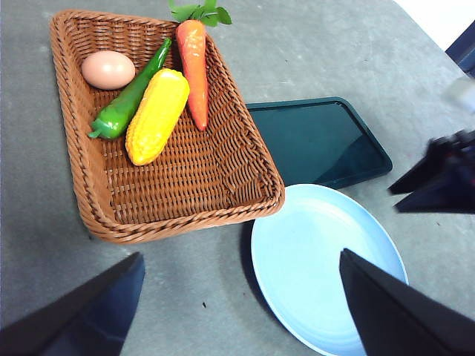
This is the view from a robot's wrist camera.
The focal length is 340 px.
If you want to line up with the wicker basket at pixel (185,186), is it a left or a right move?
left
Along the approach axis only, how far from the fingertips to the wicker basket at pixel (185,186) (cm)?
24.5 cm
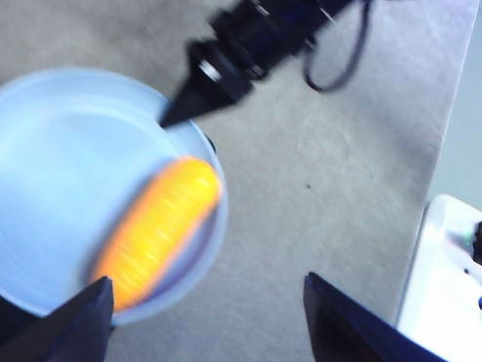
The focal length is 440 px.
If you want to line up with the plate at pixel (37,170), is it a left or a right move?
left
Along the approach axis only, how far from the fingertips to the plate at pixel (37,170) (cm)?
25.0 cm
